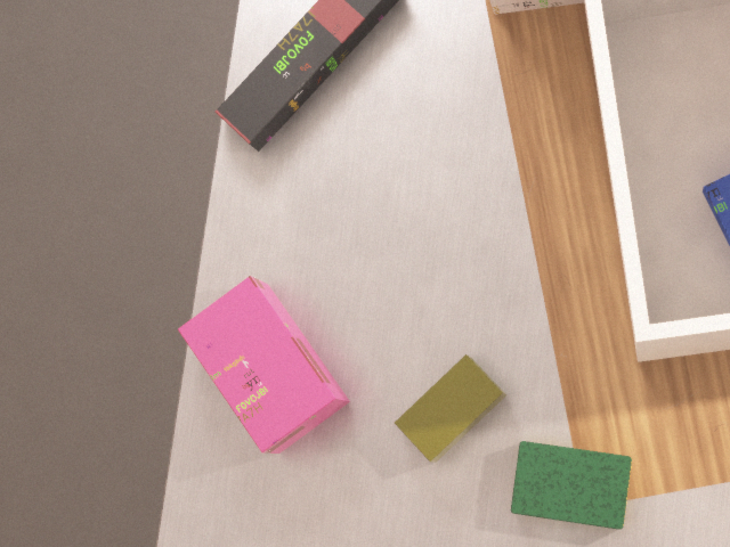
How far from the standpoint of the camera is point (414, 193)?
137.1 centimetres

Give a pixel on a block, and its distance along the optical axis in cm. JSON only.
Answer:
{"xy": [449, 409], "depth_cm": 130.4}

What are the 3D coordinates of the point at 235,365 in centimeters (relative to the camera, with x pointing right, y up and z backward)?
(-10.7, -7.6, -131.3)

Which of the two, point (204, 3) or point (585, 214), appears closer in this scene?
point (585, 214)

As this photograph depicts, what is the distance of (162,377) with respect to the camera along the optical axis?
80.24 inches

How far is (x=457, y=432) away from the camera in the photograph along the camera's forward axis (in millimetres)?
1301

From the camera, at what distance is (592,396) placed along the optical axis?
1.32 metres

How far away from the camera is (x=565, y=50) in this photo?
1.36 metres

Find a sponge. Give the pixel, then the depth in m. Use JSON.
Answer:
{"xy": [572, 484], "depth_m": 1.286}

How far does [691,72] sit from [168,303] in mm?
909

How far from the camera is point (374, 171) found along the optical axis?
1380 mm

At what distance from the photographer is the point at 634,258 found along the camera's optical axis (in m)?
1.11

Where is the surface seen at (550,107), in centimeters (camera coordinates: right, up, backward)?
(15.9, 14.2, -135.9)

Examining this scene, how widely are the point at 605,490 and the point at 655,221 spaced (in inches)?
9.04

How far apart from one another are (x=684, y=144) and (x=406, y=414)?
1.068 ft

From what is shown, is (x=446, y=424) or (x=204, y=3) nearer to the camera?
(x=446, y=424)

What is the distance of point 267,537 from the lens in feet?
4.46

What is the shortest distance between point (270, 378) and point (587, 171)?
0.32m
